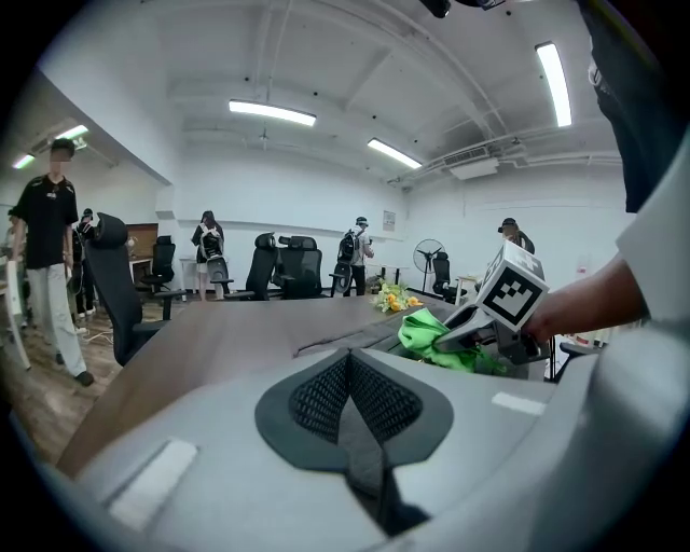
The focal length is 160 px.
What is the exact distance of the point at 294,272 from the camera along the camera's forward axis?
1.808 meters

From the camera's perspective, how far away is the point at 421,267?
3472 millimetres

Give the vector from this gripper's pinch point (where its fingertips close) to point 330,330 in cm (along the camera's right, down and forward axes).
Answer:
(-6.1, 12.3, 35.5)

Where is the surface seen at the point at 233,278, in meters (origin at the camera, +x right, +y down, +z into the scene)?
(-2.346, 0.151, 2.922)

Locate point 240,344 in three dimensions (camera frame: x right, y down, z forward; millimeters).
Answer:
(-257, 175, 329)

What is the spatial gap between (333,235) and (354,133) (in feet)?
7.304

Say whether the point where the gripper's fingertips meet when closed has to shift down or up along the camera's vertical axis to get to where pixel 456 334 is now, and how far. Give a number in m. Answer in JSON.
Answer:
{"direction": "down", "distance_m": 0.040}

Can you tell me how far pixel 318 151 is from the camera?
116.60 inches

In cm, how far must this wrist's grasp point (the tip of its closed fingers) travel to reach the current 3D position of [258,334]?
39.0

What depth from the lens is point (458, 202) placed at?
3215 mm

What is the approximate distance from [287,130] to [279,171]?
84.1 centimetres

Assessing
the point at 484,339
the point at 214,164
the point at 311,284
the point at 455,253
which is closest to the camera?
the point at 484,339

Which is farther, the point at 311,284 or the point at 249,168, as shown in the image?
the point at 249,168

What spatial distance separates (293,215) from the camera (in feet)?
10.667

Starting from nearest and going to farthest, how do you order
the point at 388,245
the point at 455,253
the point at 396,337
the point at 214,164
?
the point at 396,337 → the point at 214,164 → the point at 455,253 → the point at 388,245

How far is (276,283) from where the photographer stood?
2453 millimetres

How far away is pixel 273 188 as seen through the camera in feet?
9.678

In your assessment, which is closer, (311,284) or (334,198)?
(311,284)

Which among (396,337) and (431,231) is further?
(431,231)

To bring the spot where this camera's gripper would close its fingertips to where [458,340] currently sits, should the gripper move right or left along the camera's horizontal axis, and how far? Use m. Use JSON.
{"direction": "right", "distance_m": 0.154}

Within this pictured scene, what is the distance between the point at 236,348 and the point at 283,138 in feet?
12.018

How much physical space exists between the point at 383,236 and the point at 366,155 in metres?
2.118

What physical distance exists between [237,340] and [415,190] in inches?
205.10

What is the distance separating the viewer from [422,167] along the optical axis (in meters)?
3.188

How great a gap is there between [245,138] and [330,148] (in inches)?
67.49

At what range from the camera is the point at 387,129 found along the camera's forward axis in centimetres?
244.0

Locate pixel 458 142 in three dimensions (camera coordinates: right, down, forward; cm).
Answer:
(221.3, -258.1, 236.7)
